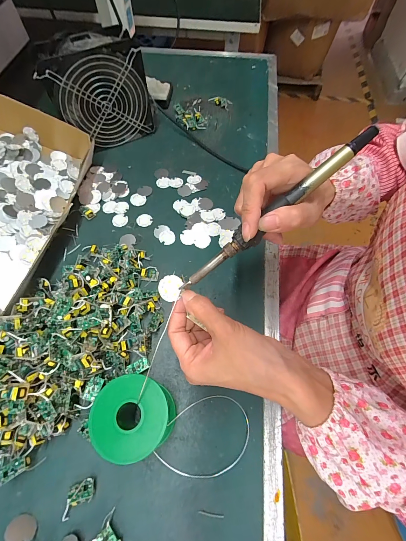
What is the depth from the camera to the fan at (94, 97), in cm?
43.7
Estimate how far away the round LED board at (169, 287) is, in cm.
24.7
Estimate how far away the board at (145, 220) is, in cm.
41.5
